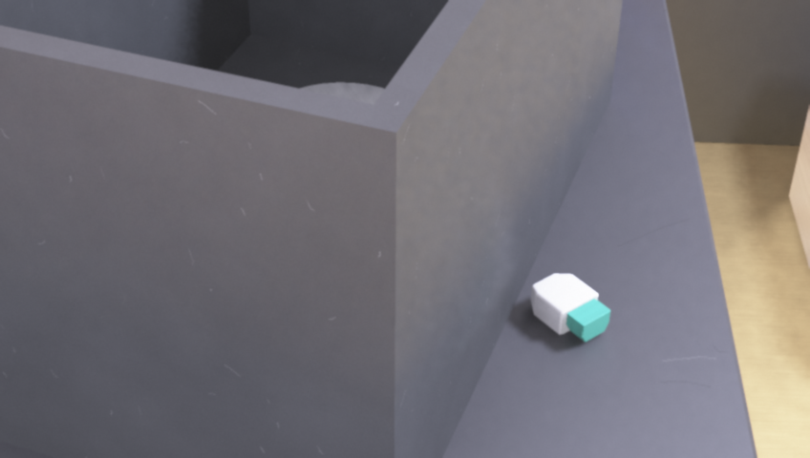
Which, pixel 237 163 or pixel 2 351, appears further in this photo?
pixel 2 351

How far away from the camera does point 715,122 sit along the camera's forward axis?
2168mm

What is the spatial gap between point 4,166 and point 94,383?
8.5 centimetres

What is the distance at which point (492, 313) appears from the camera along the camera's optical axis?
0.513 meters

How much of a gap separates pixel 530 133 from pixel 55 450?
205 millimetres

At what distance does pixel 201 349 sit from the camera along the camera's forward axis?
0.421m

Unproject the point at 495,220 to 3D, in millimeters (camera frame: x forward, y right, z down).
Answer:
(481, 32, -3)

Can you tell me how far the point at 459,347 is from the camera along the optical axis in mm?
472

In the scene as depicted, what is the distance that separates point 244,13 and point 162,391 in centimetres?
30.6

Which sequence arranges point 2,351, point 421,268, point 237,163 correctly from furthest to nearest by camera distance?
point 2,351 > point 421,268 > point 237,163

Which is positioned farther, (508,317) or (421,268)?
(508,317)

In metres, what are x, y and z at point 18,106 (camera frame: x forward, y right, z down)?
(0.388, -0.110, -0.035)

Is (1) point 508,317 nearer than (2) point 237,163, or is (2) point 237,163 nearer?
(2) point 237,163

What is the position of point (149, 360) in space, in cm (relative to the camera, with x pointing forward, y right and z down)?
(43.3, -8.1, 4.2)

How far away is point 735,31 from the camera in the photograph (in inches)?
81.35

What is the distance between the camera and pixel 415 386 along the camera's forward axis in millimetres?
424

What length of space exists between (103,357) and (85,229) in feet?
0.173

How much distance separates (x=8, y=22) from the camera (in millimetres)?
505

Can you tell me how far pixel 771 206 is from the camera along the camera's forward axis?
206.4cm

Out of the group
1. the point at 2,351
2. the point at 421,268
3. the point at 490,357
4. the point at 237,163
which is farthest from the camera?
the point at 490,357

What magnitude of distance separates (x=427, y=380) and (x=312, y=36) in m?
0.306

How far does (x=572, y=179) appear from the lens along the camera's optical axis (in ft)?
2.027

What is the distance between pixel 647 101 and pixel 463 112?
0.287 meters
